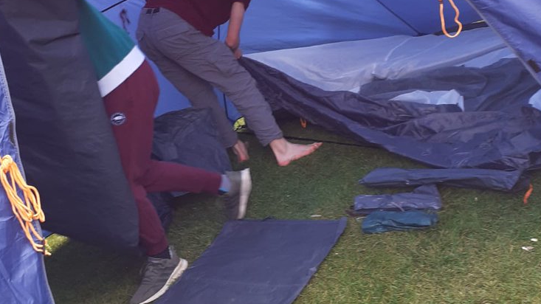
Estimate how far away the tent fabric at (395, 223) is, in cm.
266.5
